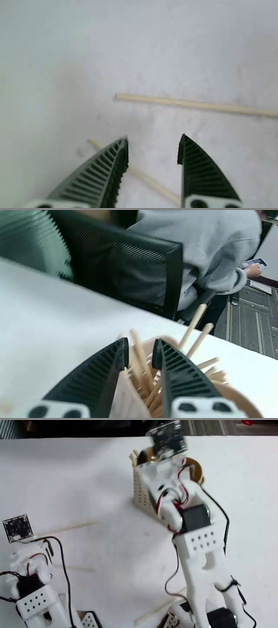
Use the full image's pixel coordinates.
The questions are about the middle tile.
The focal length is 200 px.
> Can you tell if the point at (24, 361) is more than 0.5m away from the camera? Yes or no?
no
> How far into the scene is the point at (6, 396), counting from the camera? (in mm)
roughly 309mm
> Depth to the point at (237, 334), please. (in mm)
roughly 1448mm
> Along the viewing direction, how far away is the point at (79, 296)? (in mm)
roughly 484mm
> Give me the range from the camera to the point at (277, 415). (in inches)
roughly 14.0in
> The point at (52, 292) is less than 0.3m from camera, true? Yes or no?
no
